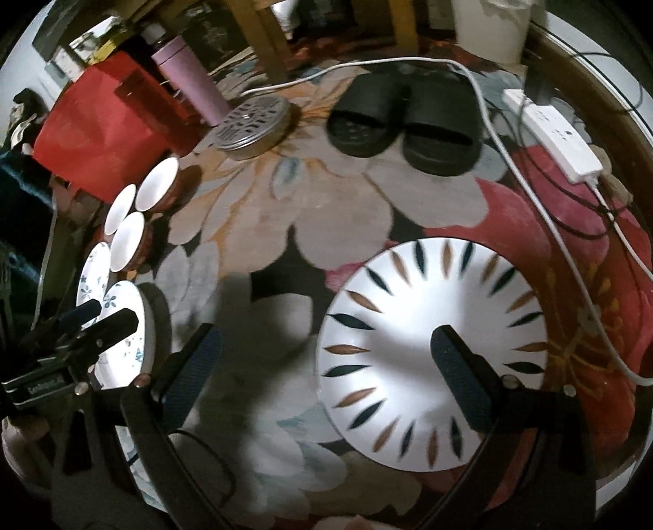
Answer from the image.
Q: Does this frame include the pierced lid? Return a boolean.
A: True
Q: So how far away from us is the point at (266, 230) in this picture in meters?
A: Approximately 0.29 metres.
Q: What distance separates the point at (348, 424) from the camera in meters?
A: Approximately 0.17 metres.
